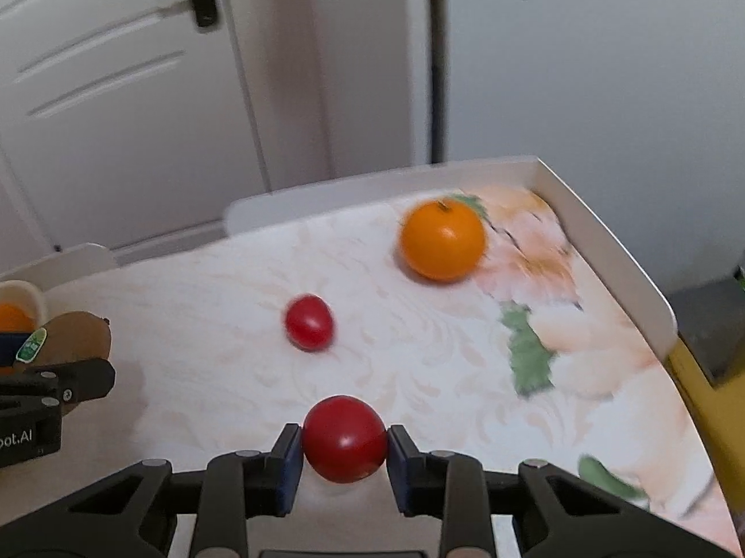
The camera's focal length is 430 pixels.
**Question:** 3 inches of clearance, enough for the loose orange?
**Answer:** yes

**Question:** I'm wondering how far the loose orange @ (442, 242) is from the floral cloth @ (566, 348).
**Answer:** about 4.1 inches

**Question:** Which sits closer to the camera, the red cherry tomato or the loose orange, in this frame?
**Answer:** the red cherry tomato

